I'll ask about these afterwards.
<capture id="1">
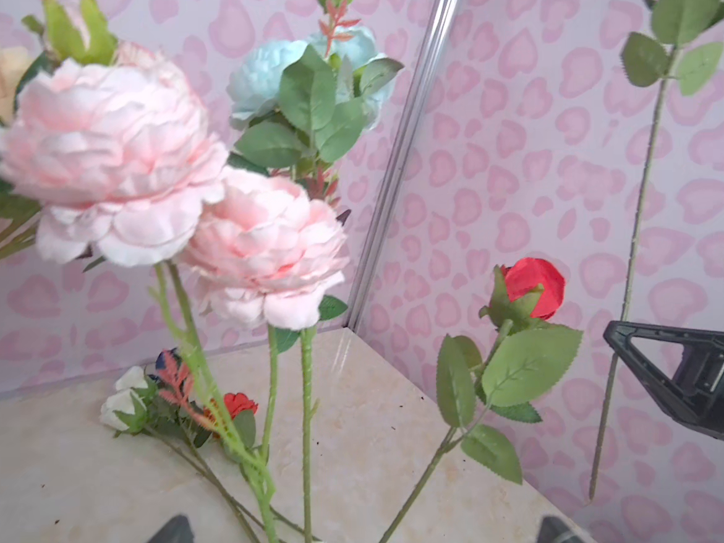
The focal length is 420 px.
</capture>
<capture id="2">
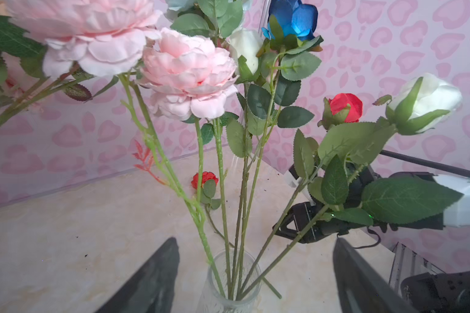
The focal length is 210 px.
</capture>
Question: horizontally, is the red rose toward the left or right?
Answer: Right

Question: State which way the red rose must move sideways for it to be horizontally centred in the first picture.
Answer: Left

